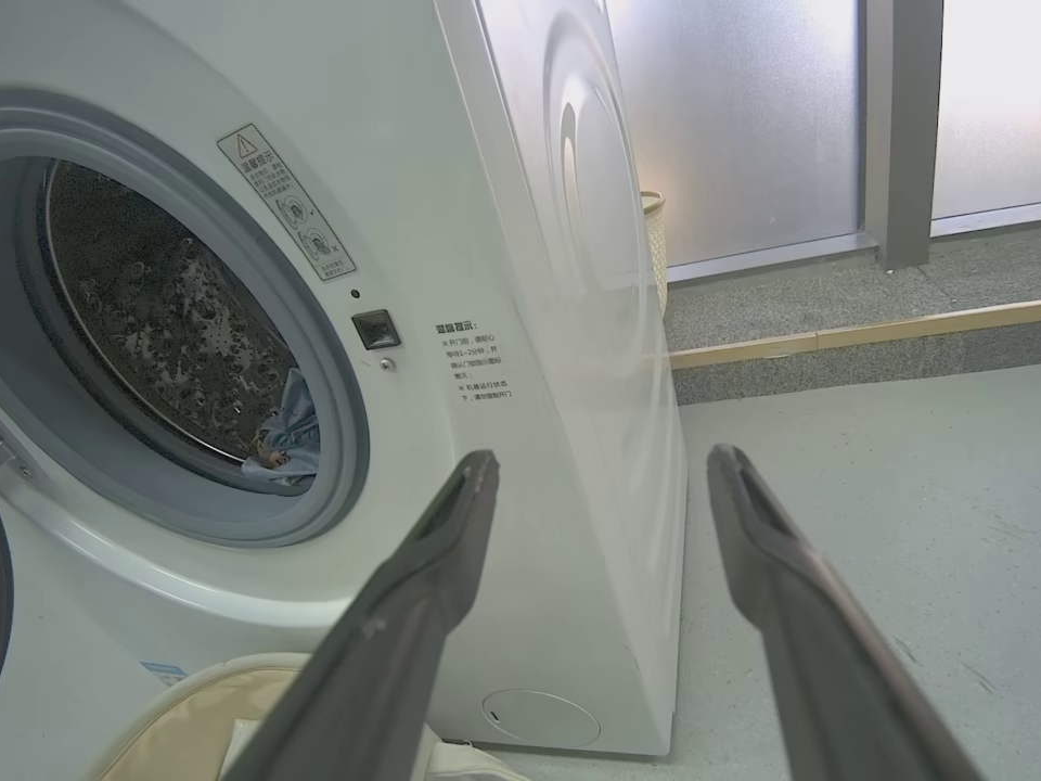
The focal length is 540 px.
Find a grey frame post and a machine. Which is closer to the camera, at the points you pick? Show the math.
Grey frame post: at (896, 34), depth ≈ 86.3 cm
Machine: at (284, 274), depth ≈ 29.8 cm
Compare the depths: 29.8 < 86.3
Closer to the camera: machine
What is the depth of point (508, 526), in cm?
34.9
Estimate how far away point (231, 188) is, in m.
0.28
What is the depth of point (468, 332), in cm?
27.8
